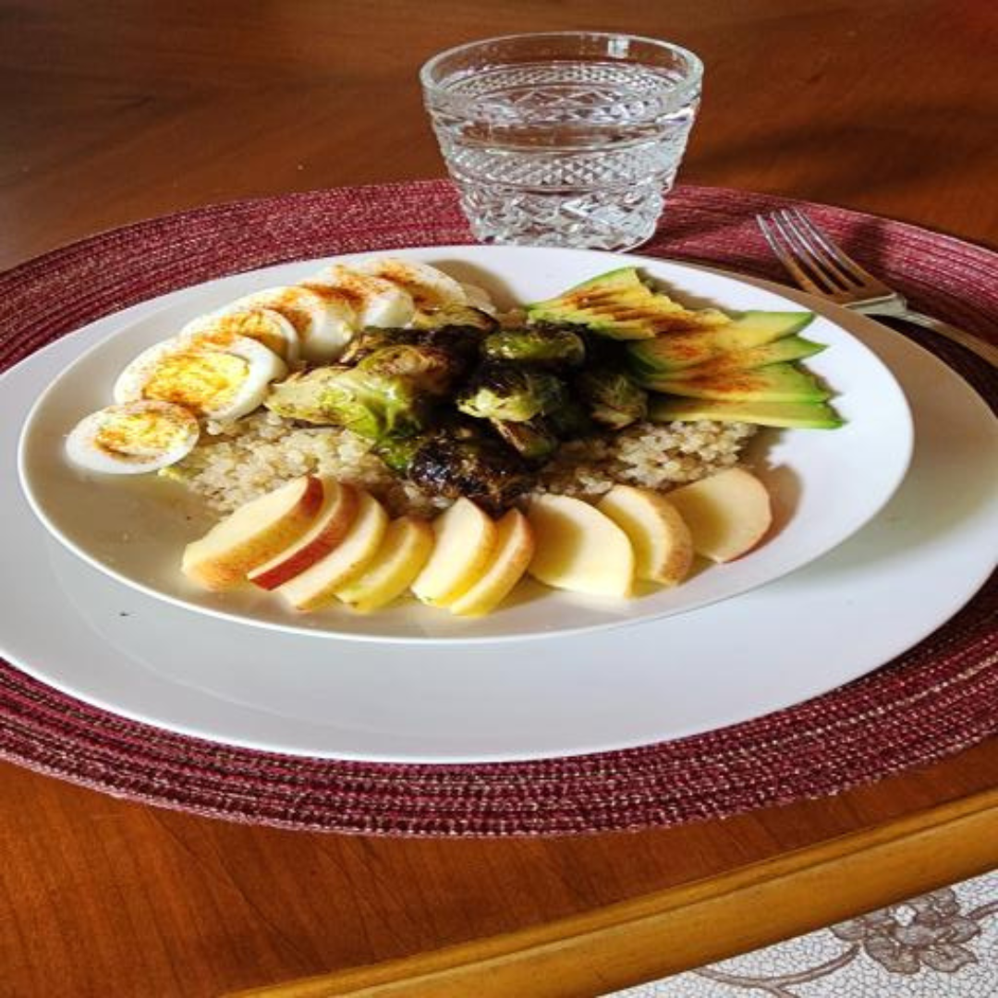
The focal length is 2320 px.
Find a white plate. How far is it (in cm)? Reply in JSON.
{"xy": [164, 522], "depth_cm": 59.2}
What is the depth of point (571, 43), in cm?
82.2
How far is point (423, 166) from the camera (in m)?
0.830
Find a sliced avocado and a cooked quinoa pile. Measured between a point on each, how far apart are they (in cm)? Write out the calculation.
Sliced avocado: at (744, 413), depth ≈ 61.2 cm
Cooked quinoa pile: at (351, 459), depth ≈ 61.7 cm
Offset across the image ≈ 10.4 cm
Depth offset = 61.7 − 61.2 = 0.5 cm
Straight-line distance = √(offset across the image² + depth offset²) = √(10.4² + 0.5²) = 10.4 cm
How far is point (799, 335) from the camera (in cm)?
63.8
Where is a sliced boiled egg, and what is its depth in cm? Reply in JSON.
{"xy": [203, 374], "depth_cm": 64.1}
